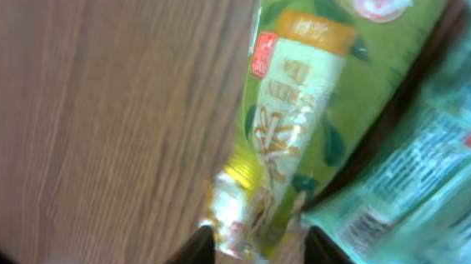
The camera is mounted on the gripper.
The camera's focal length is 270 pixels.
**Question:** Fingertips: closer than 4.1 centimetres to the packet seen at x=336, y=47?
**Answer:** Nope

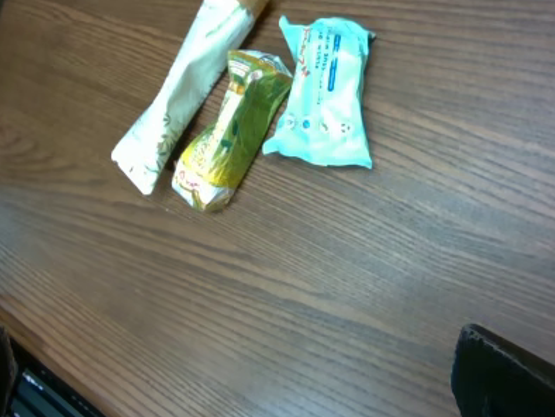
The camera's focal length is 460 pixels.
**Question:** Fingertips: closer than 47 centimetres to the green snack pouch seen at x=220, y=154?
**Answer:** Yep

